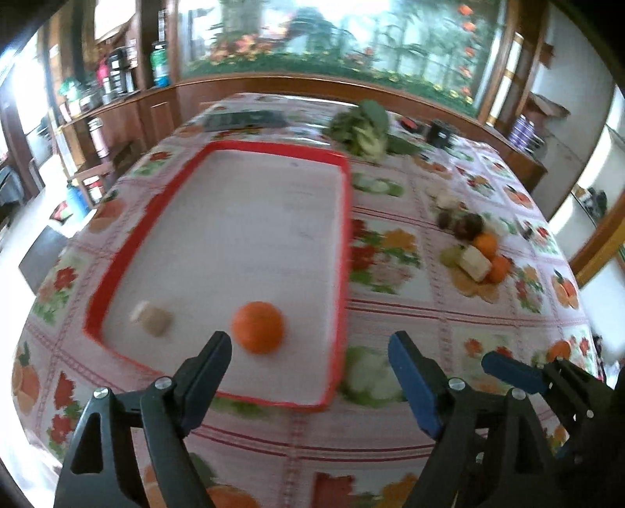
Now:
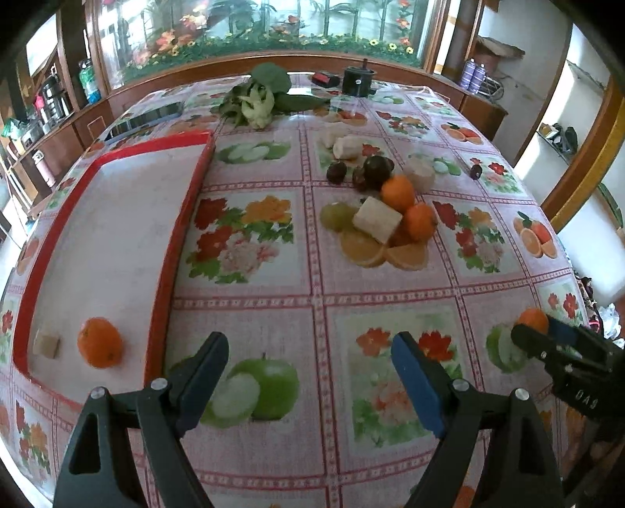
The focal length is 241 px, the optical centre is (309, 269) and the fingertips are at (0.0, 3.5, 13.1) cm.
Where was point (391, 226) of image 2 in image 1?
[483, 270]
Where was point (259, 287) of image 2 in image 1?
[404, 299]
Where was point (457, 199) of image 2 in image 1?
[515, 255]
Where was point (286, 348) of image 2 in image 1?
[425, 346]
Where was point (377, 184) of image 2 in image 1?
[471, 236]
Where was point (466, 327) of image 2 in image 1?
[520, 348]
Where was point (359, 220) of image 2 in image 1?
[464, 262]
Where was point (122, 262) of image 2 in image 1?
[265, 253]
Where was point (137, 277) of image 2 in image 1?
[289, 272]
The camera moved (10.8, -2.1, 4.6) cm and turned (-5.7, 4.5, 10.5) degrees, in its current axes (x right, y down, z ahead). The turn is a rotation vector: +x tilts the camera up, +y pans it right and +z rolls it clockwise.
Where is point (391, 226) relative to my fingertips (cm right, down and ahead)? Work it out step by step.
Match in image 1: (483, 270)
Lens distortion: too large to triangulate
Estimated depth ~ 17.9 cm
Right of the camera ~ 6.5 cm
Down from the camera ~ -3.3 cm
Offset = (right, down, depth) - fingertips = (6.5, -3.3, 17.9) - (0.0, 3.5, 13.1) = (6.5, -6.8, 4.8) cm
Is that point where the fingertips would close? no
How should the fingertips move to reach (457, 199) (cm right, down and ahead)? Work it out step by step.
Match in image 1: (515, 255)
Lens distortion: too large to triangulate
Estimated depth ~ 23.9 cm
Right of the camera ~ 17.7 cm
Down from the camera ~ -8.3 cm
Offset = (right, down, depth) - fingertips = (17.7, -8.3, 23.9) - (0.0, 3.5, 13.1) = (17.7, -11.8, 10.8) cm
Is that point where the fingertips would close? no
